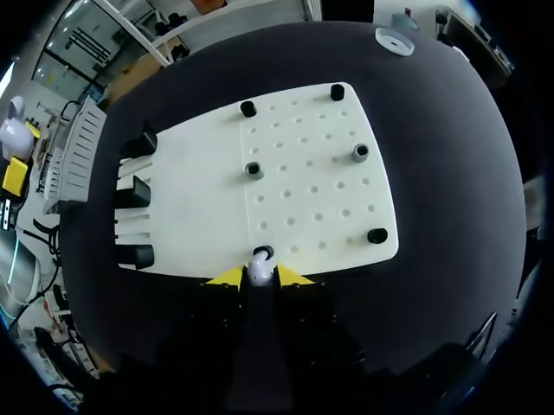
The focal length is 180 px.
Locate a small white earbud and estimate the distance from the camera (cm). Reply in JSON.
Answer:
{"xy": [260, 272], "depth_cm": 9.5}

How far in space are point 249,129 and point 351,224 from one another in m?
0.12

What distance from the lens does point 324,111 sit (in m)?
0.14

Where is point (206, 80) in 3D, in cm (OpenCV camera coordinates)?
(-7.7, -15.5, 18.8)

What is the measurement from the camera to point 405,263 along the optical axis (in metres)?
0.11

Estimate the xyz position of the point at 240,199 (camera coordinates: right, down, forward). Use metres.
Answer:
(-0.020, -0.002, 0.143)

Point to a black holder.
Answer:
[267,250]

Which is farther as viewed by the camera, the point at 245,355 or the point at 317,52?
the point at 317,52

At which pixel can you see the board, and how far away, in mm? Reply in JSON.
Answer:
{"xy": [303, 173], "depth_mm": 135}

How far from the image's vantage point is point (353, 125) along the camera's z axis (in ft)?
0.43

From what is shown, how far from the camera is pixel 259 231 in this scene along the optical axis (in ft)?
0.44

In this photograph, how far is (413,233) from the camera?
0.11 meters

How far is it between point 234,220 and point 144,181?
0.401ft

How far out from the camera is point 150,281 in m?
0.16

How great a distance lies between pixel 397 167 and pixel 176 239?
204mm

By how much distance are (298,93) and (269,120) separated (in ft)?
0.13

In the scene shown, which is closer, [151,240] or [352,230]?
[352,230]

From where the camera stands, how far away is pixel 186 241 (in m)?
0.15

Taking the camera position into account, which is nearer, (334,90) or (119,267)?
(334,90)

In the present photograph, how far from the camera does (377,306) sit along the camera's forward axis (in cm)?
10.8
